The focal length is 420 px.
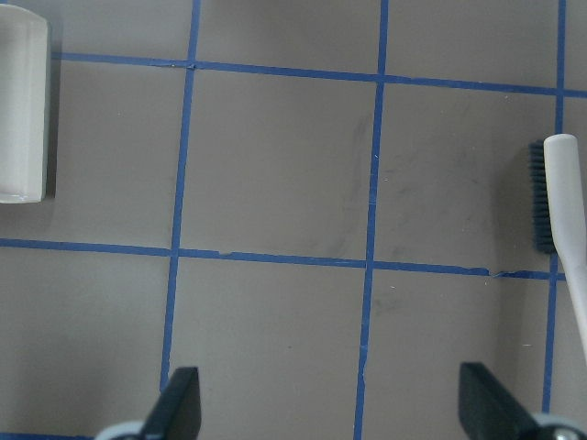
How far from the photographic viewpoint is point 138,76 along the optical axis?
21.12 inches

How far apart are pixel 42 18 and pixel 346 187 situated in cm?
43.6

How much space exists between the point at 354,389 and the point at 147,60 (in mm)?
492

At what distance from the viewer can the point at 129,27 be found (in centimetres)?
53.8

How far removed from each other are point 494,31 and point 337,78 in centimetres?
21.5

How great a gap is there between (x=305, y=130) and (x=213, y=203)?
0.15 metres

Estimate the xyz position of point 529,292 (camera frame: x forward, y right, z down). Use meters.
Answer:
(0.542, 0.295, 0.097)

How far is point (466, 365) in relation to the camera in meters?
0.14

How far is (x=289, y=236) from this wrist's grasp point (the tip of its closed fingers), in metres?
0.38

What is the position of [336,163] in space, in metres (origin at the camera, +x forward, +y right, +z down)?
(0.540, 0.047, -0.068)

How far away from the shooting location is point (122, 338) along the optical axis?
52.6 cm

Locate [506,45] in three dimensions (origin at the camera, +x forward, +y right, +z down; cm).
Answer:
(54.9, 27.0, -22.4)

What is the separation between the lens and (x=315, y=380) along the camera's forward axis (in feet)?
1.74

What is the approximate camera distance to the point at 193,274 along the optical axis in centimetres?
53.1

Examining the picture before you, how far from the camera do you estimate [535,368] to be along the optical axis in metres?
0.54

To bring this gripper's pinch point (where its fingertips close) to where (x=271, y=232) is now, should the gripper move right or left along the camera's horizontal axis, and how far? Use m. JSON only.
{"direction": "left", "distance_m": 0.045}

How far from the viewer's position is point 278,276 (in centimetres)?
53.4

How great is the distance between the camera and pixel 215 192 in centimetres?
53.4

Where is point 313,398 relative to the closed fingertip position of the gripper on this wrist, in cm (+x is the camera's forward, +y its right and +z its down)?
(37.1, 0.7, 16.7)

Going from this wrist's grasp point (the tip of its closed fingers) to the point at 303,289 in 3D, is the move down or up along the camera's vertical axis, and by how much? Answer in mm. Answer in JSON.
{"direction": "down", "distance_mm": 31}

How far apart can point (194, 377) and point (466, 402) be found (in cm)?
9.0

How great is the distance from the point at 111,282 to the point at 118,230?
0.215 ft
